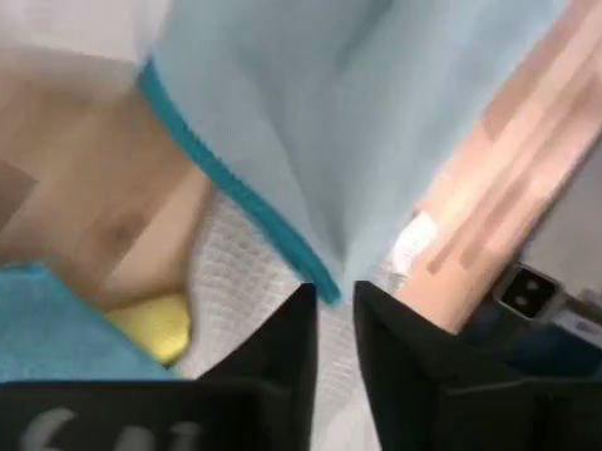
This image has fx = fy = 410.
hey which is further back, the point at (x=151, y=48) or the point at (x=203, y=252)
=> point at (x=203, y=252)
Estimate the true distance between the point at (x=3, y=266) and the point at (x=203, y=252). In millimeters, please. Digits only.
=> 79
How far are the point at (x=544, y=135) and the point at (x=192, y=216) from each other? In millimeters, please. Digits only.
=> 319
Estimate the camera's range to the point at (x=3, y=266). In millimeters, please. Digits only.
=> 148
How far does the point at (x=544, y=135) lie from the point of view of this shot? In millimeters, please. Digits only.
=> 353
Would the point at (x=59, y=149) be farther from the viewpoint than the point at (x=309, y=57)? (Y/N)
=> N
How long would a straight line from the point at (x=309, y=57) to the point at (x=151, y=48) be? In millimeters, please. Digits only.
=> 71
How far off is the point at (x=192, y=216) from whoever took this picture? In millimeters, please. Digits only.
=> 186
